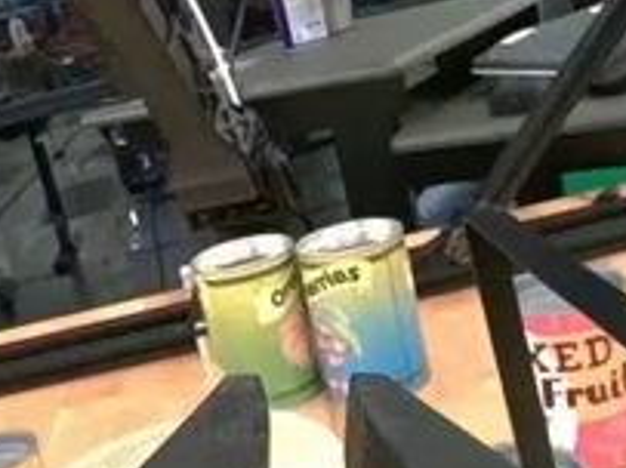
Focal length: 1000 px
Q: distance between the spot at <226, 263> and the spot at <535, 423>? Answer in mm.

329 millimetres

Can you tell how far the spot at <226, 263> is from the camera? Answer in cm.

62.6 centimetres

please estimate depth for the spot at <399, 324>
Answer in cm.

61.2 centimetres

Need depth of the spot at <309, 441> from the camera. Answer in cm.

49.5 centimetres

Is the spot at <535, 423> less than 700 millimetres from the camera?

Yes

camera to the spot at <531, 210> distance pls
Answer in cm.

91.0 centimetres

